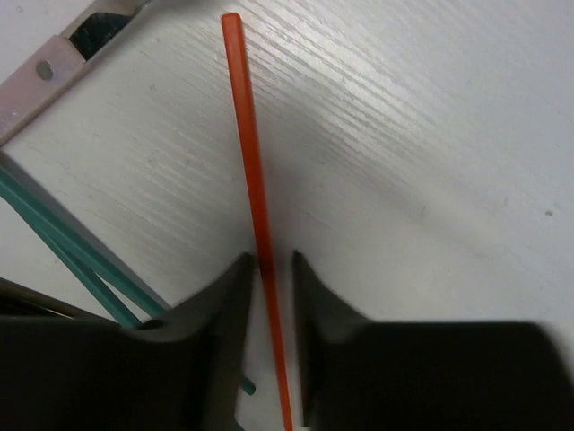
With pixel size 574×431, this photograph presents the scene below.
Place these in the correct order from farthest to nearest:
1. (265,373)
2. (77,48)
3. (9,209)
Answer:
(265,373) > (9,209) > (77,48)

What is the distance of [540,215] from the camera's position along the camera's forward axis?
0.144 metres

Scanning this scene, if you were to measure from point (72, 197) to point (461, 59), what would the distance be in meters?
0.159

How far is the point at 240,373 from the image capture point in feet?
0.379

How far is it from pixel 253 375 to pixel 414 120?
0.442 ft

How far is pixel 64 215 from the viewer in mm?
144

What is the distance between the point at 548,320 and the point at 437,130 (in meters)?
0.105

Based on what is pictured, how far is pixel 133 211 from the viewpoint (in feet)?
0.470

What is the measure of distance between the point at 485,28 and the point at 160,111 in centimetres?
12.1

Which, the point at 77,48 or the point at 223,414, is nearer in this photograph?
the point at 223,414

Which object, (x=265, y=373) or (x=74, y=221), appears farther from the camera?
(x=265, y=373)

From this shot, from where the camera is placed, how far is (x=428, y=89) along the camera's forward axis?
5.06 inches

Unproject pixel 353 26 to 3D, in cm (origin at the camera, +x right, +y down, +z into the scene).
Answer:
(2.3, -6.8, 12.2)

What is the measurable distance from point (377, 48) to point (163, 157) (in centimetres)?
8.9

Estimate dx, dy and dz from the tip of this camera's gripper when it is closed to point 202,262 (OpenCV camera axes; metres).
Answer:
(-0.030, 0.001, 0.001)

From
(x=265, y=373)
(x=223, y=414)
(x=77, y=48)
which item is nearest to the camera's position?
(x=223, y=414)

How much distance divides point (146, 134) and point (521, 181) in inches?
5.86

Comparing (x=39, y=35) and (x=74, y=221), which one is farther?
(x=74, y=221)

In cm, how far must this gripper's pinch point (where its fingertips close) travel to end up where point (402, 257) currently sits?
5.5

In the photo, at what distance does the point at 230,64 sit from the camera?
0.125 metres

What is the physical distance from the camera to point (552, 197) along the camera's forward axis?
142mm

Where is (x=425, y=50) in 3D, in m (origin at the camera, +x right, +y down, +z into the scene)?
(0.049, -0.061, 0.125)

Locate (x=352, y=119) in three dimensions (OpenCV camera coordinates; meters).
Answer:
(0.025, -0.038, 0.132)

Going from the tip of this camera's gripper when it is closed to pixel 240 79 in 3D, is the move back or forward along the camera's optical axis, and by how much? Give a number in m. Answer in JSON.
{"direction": "back", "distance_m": 0.023}

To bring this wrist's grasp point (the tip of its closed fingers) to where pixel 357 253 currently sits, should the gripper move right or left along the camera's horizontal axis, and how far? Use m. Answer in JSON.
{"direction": "right", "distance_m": 0.036}

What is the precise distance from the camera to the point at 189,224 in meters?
0.145

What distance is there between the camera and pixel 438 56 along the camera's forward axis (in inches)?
4.92
